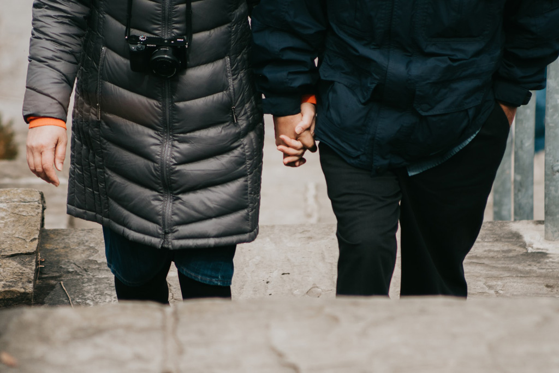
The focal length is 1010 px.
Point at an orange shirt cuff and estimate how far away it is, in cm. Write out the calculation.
Position in the image: (45, 122)
Edges: (29, 121), (65, 123)
Size in pixels = √((65 - 29)² + (123 - 121)²) = 36 px
Physical size ≈ 7.6 cm
Depth = focal length × physical size / size in pixels = 1010 × 7.6 / 36 = 213.2 cm
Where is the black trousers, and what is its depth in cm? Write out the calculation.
Position in the image: (420, 215)
Edges: (338, 269), (509, 130)
Size in pixels = √((509 - 338)² + (269 - 130)²) = 220 px
Physical size ≈ 48.3 cm
Depth = focal length × physical size / size in pixels = 1010 × 48.3 / 220 = 221.7 cm
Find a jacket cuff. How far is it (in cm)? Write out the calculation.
Position in the image: (282, 105)
Edges: (262, 106), (300, 104)
Size in pixels = √((300 - 262)² + (106 - 104)²) = 38 px
Physical size ≈ 8.2 cm
Depth = focal length × physical size / size in pixels = 1010 × 8.2 / 38 = 217.9 cm
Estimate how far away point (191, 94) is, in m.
2.088
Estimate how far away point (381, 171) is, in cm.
214.2
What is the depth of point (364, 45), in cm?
207.5
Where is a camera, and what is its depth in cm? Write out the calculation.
Position in the image: (158, 54)
Edges: (130, 51), (186, 58)
Size in pixels = √((186 - 130)² + (58 - 51)²) = 56 px
Physical size ≈ 11.6 cm
Depth = focal length × physical size / size in pixels = 1010 × 11.6 / 56 = 209.2 cm
